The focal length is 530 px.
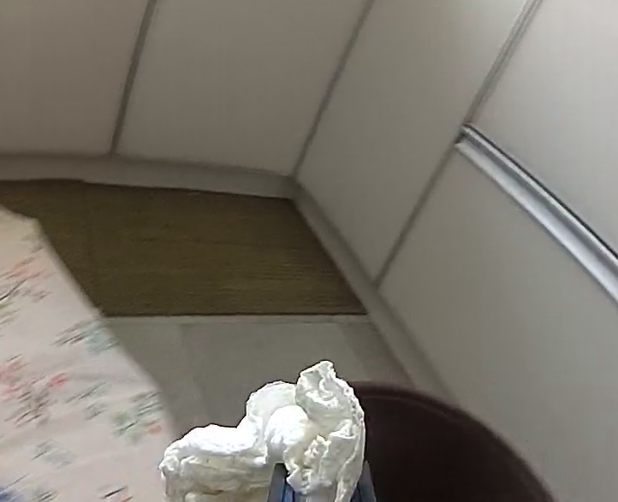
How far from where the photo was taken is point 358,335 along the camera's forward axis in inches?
36.76

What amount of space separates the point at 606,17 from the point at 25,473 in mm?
752

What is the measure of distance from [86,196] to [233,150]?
0.32 m

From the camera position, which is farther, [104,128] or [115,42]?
[104,128]

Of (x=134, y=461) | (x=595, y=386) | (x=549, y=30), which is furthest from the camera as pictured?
(x=549, y=30)

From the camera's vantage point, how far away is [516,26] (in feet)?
2.21

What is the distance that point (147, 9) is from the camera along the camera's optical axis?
82.8 cm

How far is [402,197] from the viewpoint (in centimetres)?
87.0

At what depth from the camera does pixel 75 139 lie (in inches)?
36.34

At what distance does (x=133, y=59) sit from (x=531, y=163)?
26.89 inches

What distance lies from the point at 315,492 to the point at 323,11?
3.292 ft

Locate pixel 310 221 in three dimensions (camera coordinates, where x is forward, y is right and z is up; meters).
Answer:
(1.193, 0.003, 0.068)

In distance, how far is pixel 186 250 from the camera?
37.49 inches

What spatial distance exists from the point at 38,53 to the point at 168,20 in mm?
233

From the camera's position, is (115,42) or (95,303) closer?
(95,303)

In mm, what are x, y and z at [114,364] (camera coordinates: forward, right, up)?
(359, -142, -78)

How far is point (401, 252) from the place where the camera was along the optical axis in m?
0.86

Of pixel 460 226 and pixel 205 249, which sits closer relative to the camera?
pixel 460 226

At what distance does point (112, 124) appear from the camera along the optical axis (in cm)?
93.9

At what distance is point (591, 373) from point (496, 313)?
16.6cm

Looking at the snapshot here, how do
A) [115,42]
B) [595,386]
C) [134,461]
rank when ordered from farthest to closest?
[115,42] > [595,386] > [134,461]

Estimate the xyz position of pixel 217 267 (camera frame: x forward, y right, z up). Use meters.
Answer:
(0.944, -0.164, -0.027)

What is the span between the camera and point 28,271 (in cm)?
40.2
